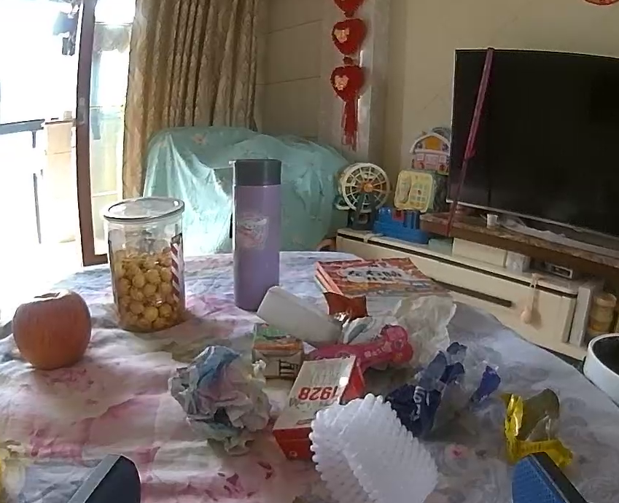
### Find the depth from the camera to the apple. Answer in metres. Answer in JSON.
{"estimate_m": 0.406}

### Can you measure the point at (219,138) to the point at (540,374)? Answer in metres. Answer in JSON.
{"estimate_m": 2.343}

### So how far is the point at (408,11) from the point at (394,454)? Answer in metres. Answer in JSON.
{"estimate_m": 2.407}

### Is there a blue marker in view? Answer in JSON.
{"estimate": false}

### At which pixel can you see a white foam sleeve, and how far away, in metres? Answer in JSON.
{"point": [372, 461], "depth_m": 0.236}

